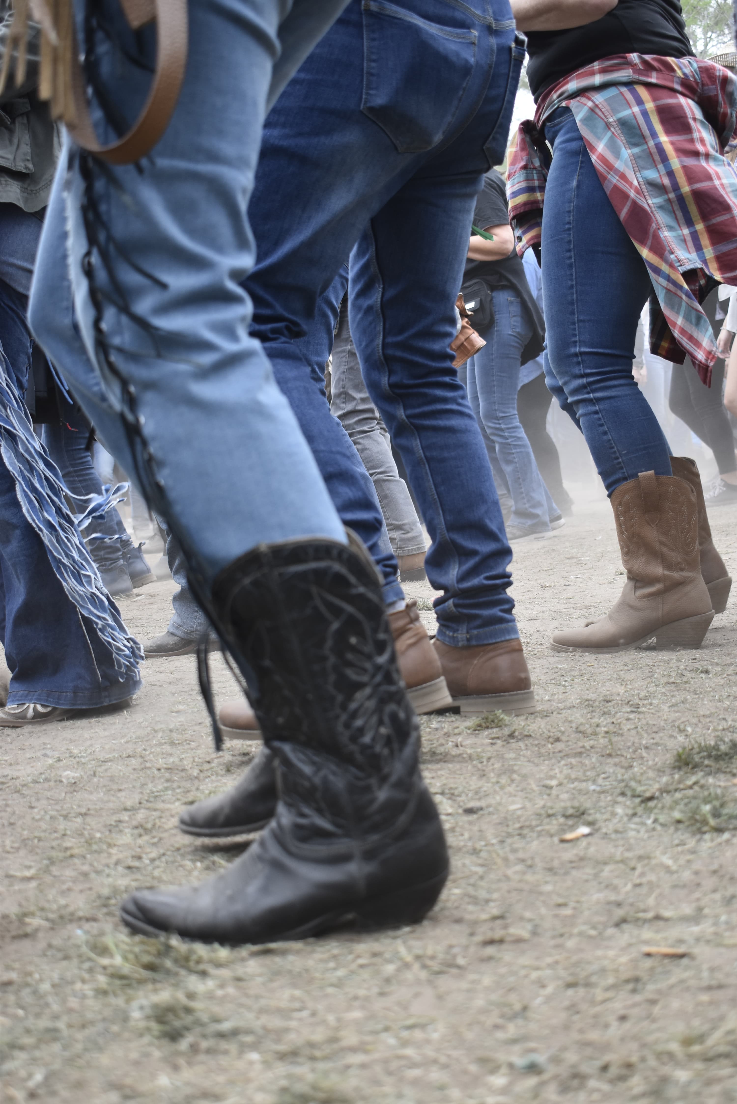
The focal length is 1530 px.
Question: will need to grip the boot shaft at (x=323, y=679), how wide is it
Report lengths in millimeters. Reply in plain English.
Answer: The boot shaft at (x=323, y=679) is approximately 125 millimeters in width.

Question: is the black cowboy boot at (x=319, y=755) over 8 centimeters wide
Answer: yes

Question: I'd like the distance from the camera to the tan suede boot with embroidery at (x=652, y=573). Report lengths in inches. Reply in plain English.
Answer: Relative to the camera, the tan suede boot with embroidery at (x=652, y=573) sits at a depth of 93.6 inches.

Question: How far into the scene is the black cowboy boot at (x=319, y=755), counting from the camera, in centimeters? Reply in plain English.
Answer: The camera sees the black cowboy boot at (x=319, y=755) at a depth of 128.1 centimeters.

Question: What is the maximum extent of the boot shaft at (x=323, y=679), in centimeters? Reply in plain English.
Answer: The longest visible dimension of the boot shaft at (x=323, y=679) is 25.3 centimeters.

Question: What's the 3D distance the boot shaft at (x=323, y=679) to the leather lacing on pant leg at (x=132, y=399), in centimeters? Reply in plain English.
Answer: In the real scene, the boot shaft at (x=323, y=679) and the leather lacing on pant leg at (x=132, y=399) are separated by 28.4 centimeters, point to point.

